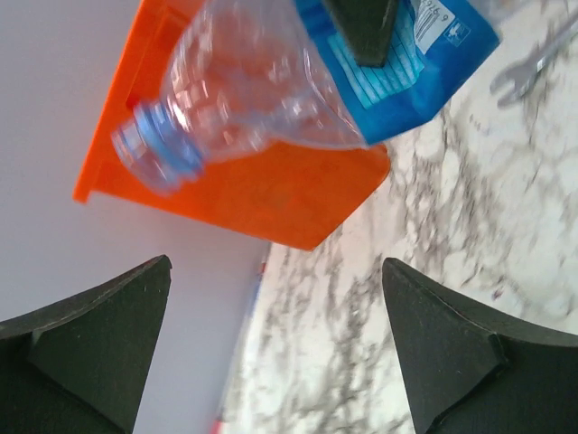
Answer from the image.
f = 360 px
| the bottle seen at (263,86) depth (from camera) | 16 cm |
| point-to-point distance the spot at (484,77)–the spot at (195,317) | 66 cm |
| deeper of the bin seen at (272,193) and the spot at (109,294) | the bin seen at (272,193) |
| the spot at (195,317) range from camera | 74 cm |
